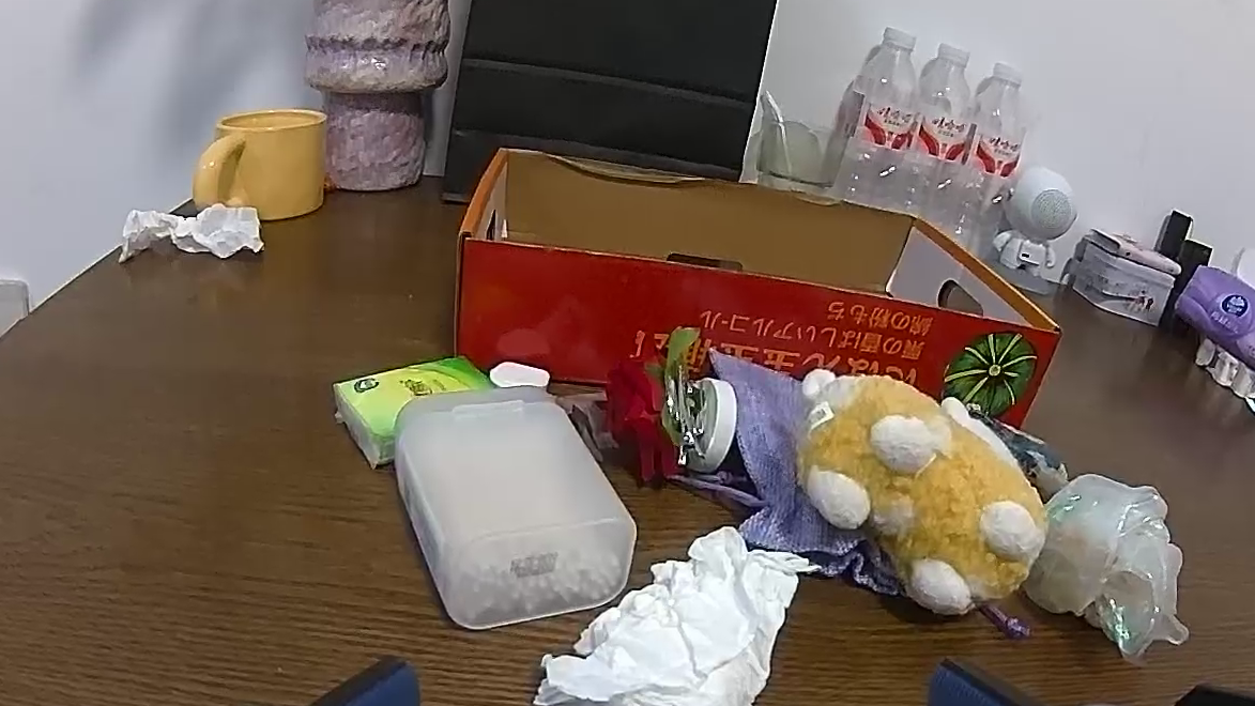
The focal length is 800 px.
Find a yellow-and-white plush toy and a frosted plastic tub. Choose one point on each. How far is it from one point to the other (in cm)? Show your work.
Yellow-and-white plush toy: pixel (896, 464), depth: about 26.5 cm
Frosted plastic tub: pixel (521, 527), depth: about 24.4 cm
Difference across the image: about 12.4 cm
Depth difference = 26.5 - 24.4 = 2.1 cm
Total distance = sqrt(difference across the image^2 + depth difference^2) = sqrt(12.4^2 + 2.1^2) = 12.6 cm
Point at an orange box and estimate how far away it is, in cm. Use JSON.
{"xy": [581, 262], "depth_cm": 36.4}
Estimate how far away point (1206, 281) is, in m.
0.703
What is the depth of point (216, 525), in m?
0.267
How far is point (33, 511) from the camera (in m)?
0.246
